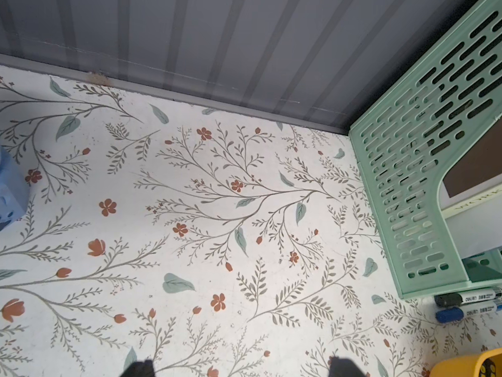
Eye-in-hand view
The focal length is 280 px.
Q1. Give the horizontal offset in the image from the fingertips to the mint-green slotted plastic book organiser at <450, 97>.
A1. 23.9 centimeters right

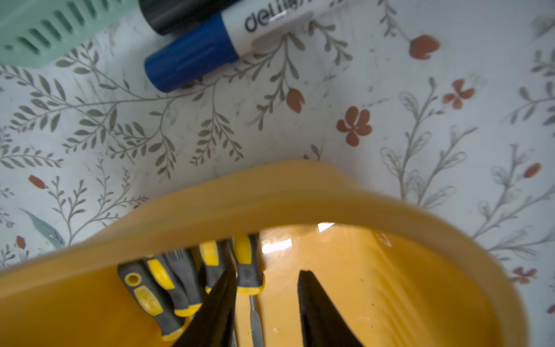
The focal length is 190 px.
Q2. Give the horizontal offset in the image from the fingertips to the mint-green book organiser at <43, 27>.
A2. 8.8 centimeters left

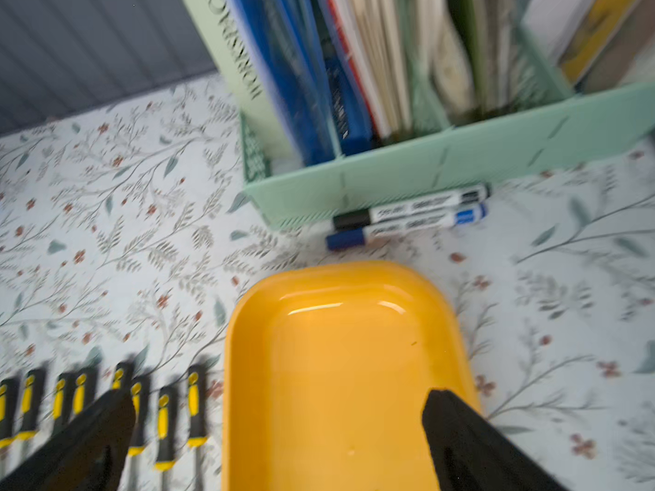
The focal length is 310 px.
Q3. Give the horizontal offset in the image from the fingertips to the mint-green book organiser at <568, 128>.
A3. 21.5 centimeters right

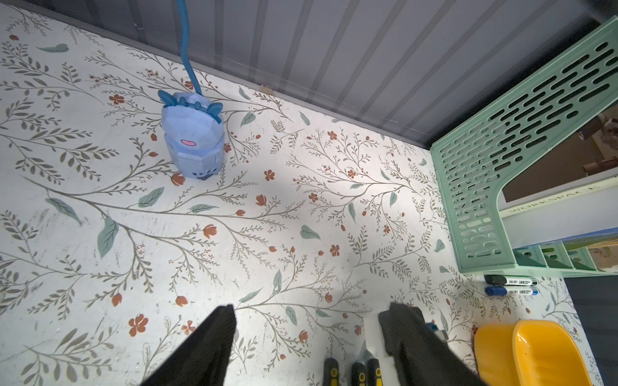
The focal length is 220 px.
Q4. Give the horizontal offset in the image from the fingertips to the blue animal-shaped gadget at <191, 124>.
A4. 10.9 centimeters left

